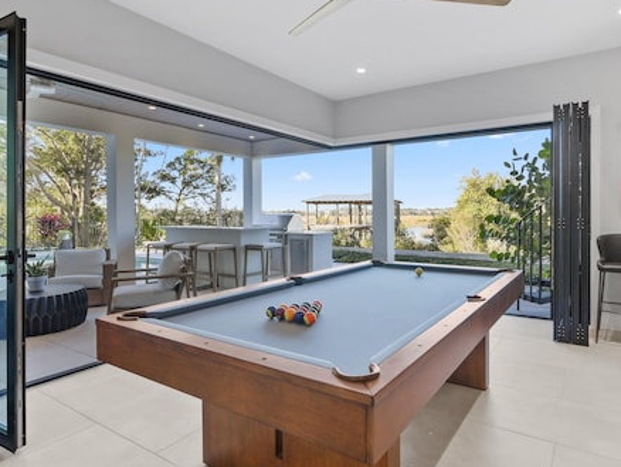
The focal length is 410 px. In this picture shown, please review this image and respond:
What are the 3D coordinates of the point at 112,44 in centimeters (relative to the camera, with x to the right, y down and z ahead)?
(-153, -148, 340)

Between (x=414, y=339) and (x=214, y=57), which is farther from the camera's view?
(x=214, y=57)

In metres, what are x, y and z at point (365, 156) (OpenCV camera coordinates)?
(1.36, -1.85, 9.93)

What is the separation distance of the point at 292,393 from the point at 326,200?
9887 millimetres

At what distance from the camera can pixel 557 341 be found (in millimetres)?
3789

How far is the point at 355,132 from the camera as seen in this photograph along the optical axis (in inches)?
228

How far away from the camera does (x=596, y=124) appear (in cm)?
392

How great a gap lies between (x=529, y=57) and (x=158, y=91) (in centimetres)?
366

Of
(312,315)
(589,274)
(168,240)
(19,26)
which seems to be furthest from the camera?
(168,240)

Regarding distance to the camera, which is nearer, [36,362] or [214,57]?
[36,362]

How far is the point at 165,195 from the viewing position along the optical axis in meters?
9.12

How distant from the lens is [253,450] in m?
1.88

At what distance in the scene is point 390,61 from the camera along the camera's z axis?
14.5ft

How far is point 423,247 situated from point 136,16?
7440mm

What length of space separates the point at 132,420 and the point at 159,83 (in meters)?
2.71

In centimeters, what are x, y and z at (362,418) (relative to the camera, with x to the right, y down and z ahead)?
(13, 46, 104)

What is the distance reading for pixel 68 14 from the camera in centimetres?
313

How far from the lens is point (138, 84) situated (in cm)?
356

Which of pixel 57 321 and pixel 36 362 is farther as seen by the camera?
pixel 57 321

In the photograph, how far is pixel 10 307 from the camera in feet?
7.65

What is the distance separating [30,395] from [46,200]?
5.66 m

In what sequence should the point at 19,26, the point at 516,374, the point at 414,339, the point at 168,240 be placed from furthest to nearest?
the point at 168,240 > the point at 516,374 > the point at 19,26 > the point at 414,339

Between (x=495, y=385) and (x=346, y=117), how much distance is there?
13.6ft
